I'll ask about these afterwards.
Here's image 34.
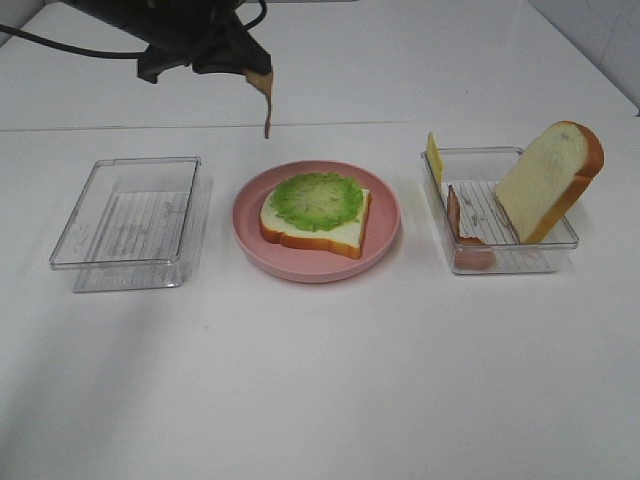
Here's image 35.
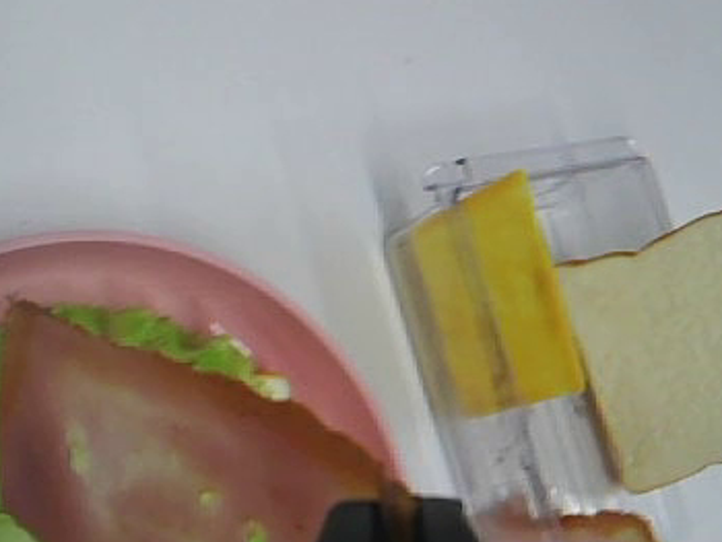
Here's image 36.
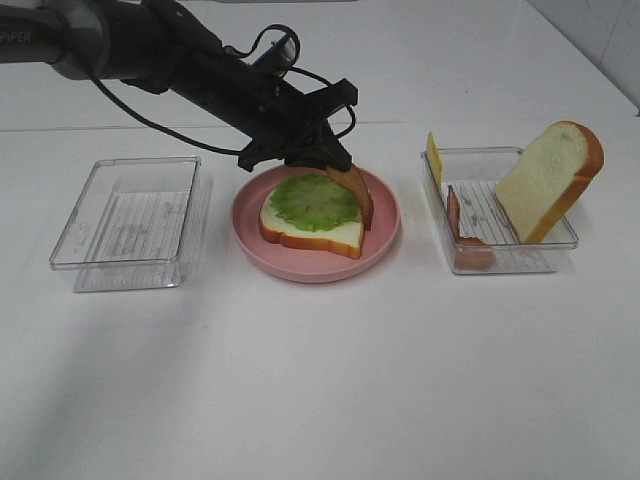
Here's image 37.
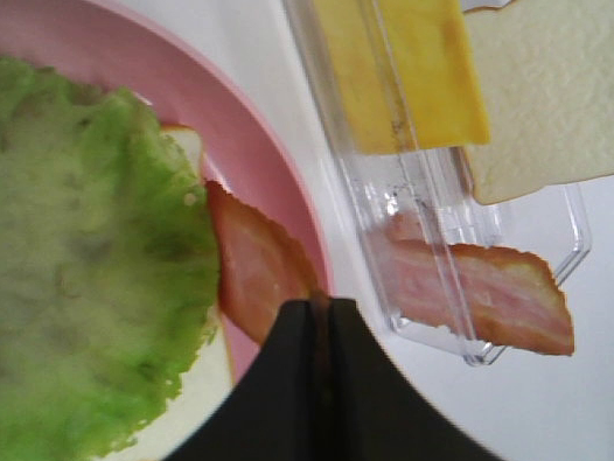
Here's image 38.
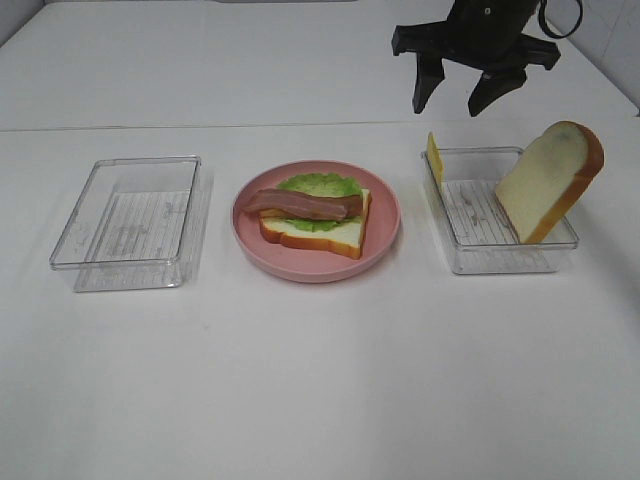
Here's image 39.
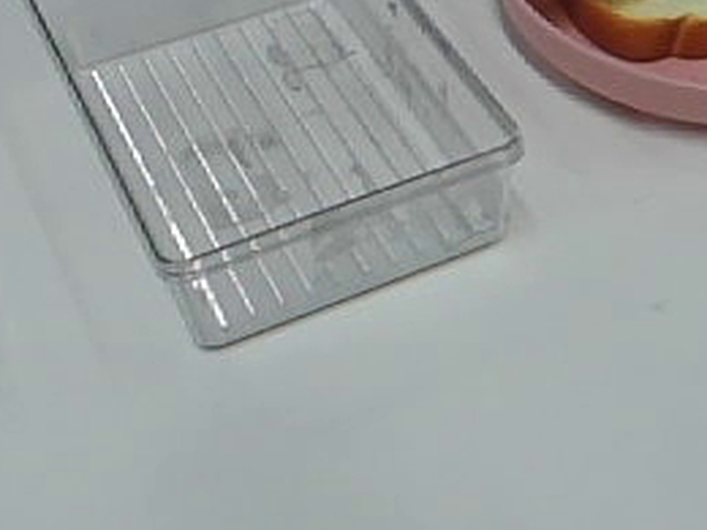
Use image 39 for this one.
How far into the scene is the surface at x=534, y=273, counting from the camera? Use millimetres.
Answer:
Maybe 485 mm.
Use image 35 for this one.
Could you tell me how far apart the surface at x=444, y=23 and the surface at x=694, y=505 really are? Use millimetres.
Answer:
Somewhere around 253 mm.
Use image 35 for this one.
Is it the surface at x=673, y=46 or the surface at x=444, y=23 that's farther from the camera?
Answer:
Looks like the surface at x=673, y=46.
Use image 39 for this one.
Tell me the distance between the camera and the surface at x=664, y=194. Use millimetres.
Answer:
Looks like 508 mm.
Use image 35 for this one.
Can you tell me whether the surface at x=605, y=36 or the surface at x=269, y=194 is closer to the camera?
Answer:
The surface at x=269, y=194, it seems.
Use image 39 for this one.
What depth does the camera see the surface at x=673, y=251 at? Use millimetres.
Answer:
487 mm, roughly.
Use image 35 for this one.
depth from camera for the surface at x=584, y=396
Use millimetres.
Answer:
Close to 465 mm.
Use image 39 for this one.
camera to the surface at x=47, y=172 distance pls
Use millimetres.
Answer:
Looks like 543 mm.
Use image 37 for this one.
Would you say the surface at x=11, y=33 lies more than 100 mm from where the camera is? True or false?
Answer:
True
